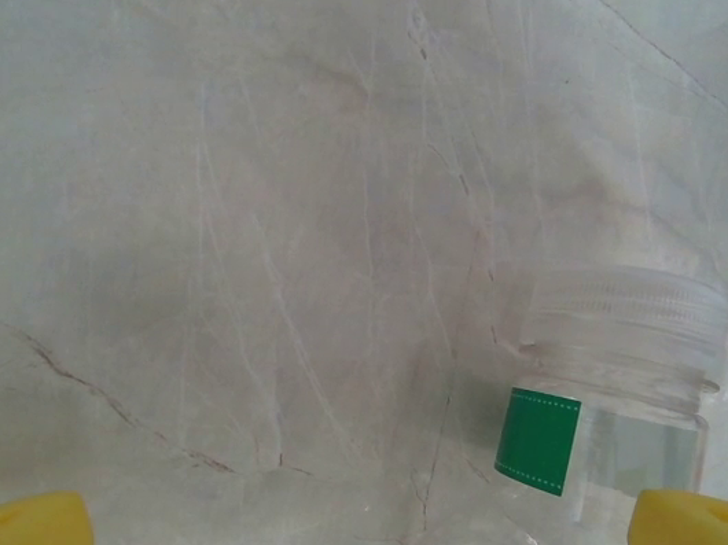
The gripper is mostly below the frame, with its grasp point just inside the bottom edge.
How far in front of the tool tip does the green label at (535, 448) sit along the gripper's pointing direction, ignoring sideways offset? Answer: about 18 mm
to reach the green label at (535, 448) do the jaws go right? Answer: yep
